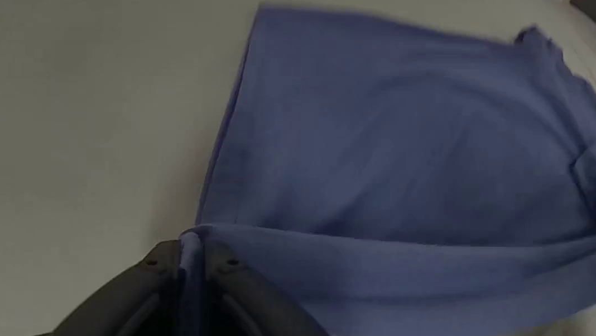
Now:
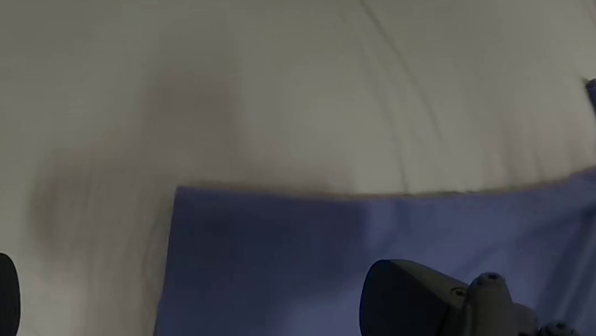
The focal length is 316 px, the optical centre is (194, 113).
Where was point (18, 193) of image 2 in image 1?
[105, 226]
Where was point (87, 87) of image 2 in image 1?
[151, 159]
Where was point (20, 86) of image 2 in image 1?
[102, 157]
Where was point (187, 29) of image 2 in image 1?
[215, 121]
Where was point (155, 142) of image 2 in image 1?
[197, 194]
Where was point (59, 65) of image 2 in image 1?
[130, 144]
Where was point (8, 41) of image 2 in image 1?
[88, 124]
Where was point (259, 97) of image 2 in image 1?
[262, 165]
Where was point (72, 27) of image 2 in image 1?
[136, 118]
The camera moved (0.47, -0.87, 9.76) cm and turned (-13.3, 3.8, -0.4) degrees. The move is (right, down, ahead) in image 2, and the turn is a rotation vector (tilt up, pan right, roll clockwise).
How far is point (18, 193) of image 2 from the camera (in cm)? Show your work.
In image 1: (105, 226)
Lens distortion: too large to triangulate
Estimated depth ≈ 14.4 cm
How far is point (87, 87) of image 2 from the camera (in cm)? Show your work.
In image 1: (151, 159)
Lens distortion: small
Without the rotation = (151, 159) rotated by (13.3, -3.8, 0.4) degrees = (130, 85)
Disparity in x = 130 - 87 = 43 px
Pixels from centre = 130 - 194 = -64 px
Depth = (focal length · move right - pixels from centre · move ahead) / disparity = (316 · 0.47 - (-64) · 9.76) / 43 = (148.52 - (-624.64)) / 43 = 773.16 / 43 = 18.0 cm
